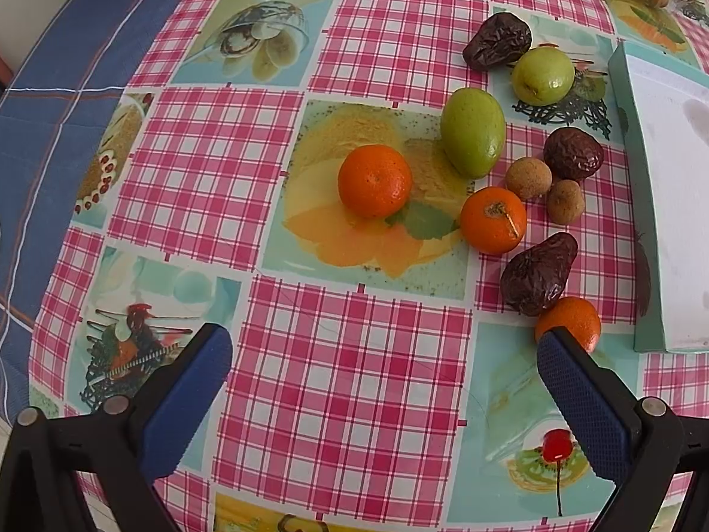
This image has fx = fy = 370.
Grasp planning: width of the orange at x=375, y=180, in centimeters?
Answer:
3.9 cm
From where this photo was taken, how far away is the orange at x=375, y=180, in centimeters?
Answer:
I'd say 18.2 cm.
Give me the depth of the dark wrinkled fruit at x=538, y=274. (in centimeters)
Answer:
I'd estimate 16.7 cm.
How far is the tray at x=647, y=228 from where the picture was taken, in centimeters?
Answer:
Estimated at 17.9 cm.
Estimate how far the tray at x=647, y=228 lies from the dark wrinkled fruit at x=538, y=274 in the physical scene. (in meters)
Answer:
0.087 m or so.
